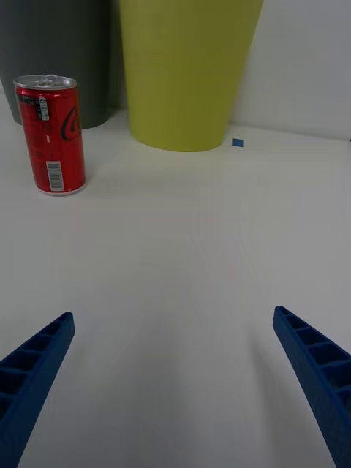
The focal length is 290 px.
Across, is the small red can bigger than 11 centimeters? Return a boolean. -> false
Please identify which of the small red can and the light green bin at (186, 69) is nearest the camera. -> small red can
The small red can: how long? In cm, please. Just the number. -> 10.9
